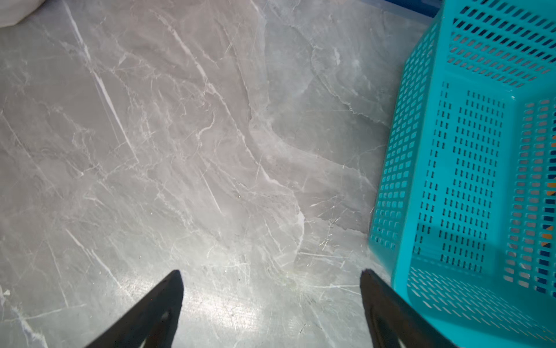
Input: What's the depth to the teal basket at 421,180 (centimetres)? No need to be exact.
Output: roughly 18 centimetres
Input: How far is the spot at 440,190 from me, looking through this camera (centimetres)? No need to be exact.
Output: roughly 29 centimetres
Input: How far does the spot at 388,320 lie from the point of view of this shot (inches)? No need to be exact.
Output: roughly 3 inches
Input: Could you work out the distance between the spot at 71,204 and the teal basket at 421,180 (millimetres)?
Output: roughly 400 millimetres
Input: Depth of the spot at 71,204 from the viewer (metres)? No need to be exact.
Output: roughly 0.25 metres
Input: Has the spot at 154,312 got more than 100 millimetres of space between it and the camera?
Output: nope
